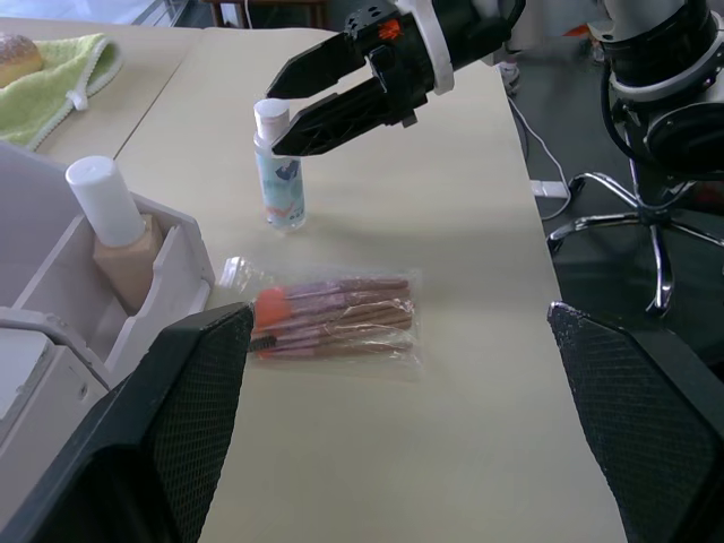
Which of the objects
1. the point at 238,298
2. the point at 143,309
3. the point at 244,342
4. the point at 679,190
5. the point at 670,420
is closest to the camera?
the point at 670,420

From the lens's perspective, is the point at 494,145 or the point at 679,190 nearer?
the point at 494,145

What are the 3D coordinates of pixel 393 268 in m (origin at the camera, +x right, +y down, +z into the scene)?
(0.025, 0.000, 0.331)

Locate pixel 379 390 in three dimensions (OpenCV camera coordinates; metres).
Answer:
(0.012, 0.074, 0.270)

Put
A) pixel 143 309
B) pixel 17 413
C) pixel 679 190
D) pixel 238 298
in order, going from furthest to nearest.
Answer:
pixel 679 190, pixel 238 298, pixel 143 309, pixel 17 413

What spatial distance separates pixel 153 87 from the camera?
0.487 metres

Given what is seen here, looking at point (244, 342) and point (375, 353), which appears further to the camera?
point (375, 353)

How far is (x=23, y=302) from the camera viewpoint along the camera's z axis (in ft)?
0.629

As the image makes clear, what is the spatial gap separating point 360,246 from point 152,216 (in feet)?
0.492

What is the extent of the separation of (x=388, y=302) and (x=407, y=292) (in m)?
0.018

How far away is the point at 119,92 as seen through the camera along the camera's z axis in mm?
480

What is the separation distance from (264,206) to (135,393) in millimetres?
320

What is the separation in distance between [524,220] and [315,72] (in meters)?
0.201

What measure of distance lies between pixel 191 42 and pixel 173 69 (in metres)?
0.072

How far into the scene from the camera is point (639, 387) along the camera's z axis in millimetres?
70

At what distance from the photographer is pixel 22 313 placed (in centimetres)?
15.9

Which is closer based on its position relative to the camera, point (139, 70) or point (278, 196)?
point (278, 196)

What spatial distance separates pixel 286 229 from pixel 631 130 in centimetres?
27.5

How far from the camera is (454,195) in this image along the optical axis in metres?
0.385

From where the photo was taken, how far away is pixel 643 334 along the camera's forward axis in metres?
0.074

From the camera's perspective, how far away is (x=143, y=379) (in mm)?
66

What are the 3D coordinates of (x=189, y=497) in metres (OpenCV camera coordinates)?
(-0.026, 0.035, 0.067)

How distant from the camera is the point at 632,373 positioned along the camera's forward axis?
0.072m
